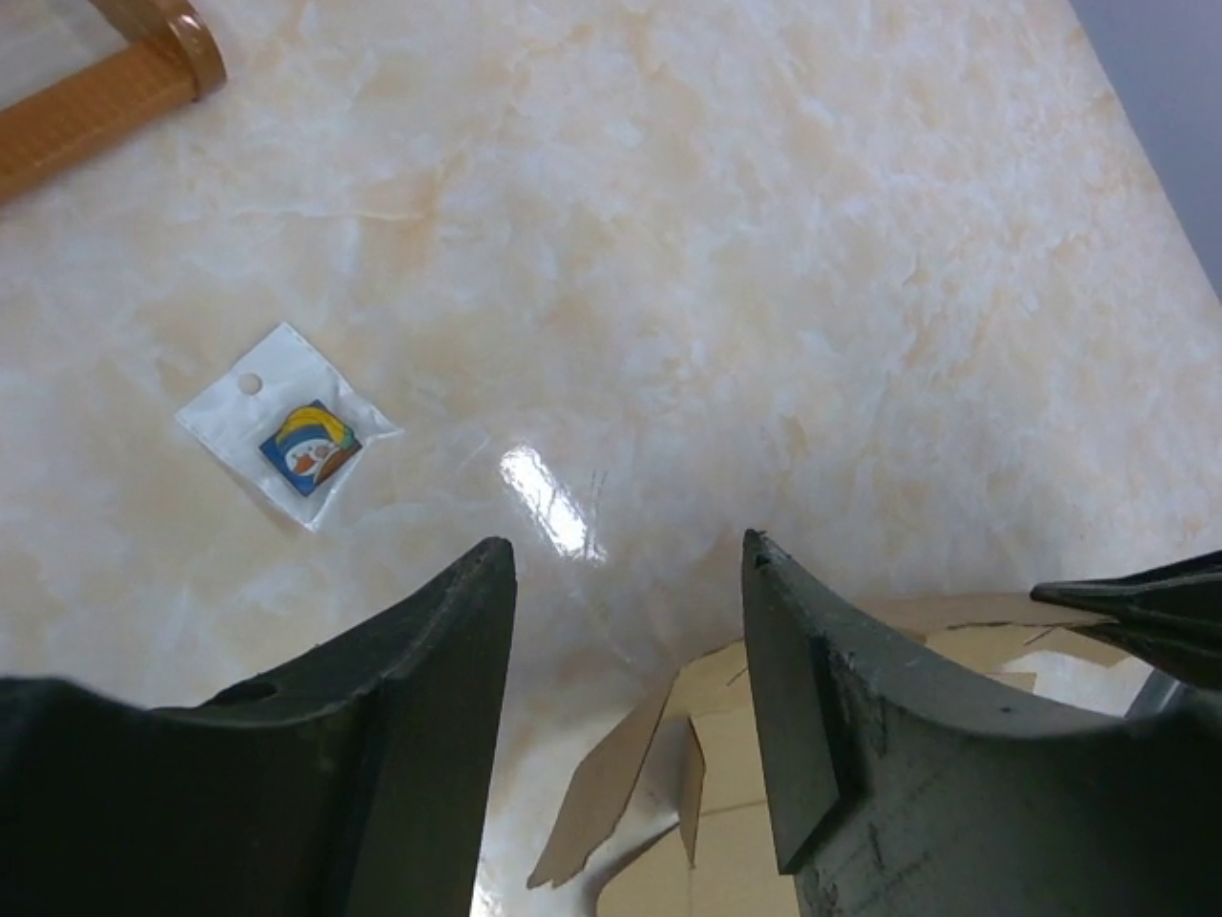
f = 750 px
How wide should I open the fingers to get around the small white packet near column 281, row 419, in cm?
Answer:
5.9 cm
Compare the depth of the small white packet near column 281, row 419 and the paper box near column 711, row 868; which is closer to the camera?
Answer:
the small white packet
